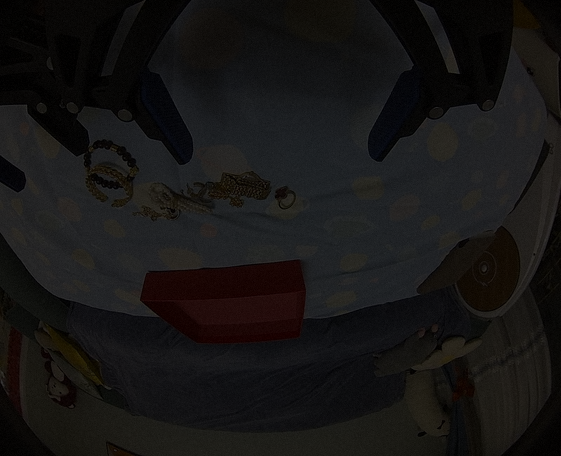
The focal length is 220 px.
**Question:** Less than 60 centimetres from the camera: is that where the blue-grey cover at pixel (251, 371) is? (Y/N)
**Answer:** N.

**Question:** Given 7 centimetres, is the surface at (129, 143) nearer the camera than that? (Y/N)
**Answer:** N.

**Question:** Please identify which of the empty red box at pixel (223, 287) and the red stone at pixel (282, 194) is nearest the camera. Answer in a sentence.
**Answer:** The nearer one is the red stone.

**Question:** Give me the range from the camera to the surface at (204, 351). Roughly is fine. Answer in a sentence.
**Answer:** It's about 74 centimetres away.

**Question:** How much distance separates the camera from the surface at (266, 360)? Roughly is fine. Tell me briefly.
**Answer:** 80 centimetres.

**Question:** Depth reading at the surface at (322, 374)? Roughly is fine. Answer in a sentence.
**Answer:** It's roughly 101 centimetres from the lens.

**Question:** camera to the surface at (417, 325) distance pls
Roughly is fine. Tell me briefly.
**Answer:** Maybe 83 centimetres.

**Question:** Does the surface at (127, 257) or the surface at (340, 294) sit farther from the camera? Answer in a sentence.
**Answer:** The surface at (340, 294) is deeper.

